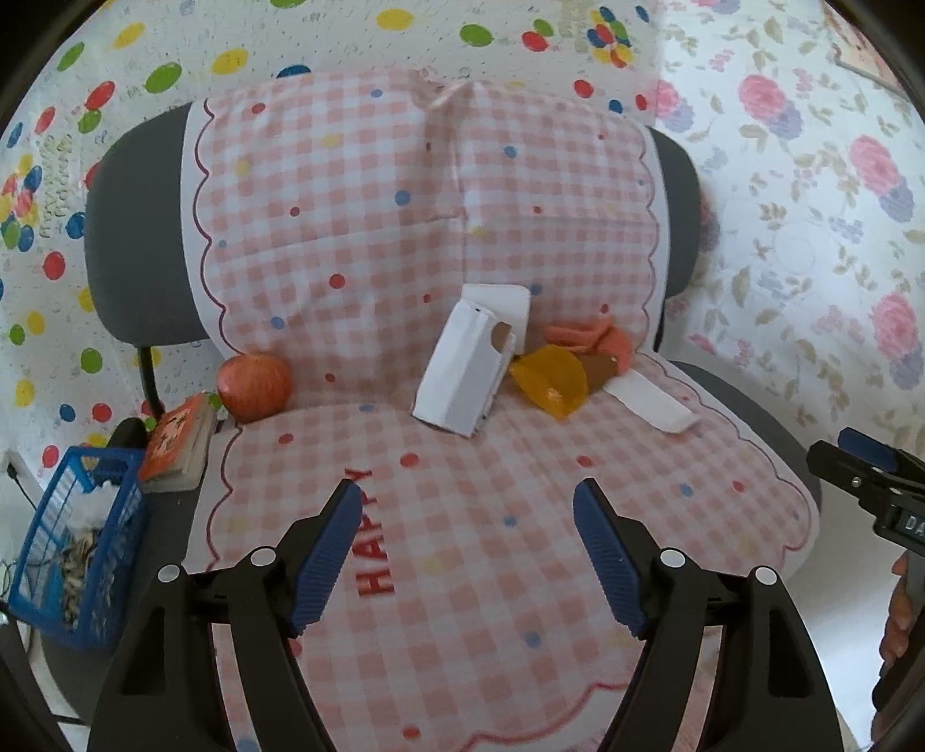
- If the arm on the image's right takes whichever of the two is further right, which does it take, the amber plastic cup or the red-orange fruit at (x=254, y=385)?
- the amber plastic cup
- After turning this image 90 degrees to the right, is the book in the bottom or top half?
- top
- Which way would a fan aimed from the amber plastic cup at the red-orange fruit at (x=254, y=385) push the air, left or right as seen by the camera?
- left
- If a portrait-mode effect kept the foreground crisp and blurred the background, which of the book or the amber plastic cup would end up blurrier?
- the amber plastic cup
